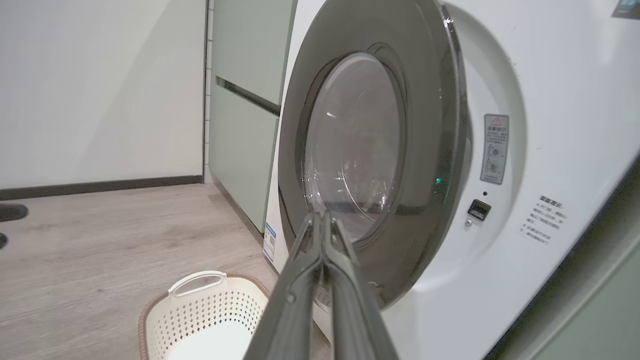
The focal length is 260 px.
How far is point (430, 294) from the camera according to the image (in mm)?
394

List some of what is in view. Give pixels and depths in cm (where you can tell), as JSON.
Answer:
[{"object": "white wall", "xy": [90, 83], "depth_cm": 87.1}, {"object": "door", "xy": [352, 145]}]

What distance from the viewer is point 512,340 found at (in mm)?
320

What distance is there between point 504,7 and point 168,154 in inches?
49.54

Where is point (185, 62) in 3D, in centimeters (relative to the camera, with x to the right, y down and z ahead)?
(-53.9, -47.2, 100.9)

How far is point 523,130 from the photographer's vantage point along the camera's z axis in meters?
0.286

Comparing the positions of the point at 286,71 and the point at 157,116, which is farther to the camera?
the point at 157,116

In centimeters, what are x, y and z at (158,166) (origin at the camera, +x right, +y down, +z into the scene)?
(-73.7, -6.2, 115.5)

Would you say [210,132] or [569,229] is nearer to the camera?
[569,229]

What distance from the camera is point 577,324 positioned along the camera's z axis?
265 mm

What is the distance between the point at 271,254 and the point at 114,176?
0.807m

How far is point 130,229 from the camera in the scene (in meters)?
0.878

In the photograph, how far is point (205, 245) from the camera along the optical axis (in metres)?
0.893

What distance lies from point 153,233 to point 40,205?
44.1cm

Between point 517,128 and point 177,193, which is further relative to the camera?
point 177,193

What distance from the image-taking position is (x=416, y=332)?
1.382 feet

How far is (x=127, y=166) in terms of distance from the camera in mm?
1080

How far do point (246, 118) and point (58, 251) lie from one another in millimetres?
684
